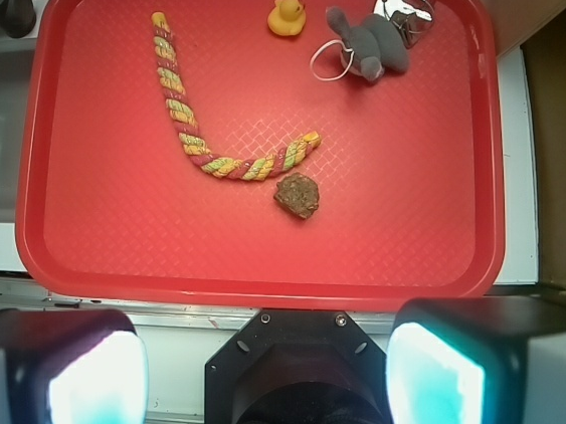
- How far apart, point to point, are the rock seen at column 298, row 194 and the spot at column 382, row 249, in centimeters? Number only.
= 9
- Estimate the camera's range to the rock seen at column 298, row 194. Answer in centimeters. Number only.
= 26
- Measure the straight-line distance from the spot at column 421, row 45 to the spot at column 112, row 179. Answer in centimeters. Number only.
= 31
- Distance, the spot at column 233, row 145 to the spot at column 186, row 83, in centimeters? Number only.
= 7
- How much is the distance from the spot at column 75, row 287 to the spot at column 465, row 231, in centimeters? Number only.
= 34
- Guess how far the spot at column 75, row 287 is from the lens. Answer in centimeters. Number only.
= 27
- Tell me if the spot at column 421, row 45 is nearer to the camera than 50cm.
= yes
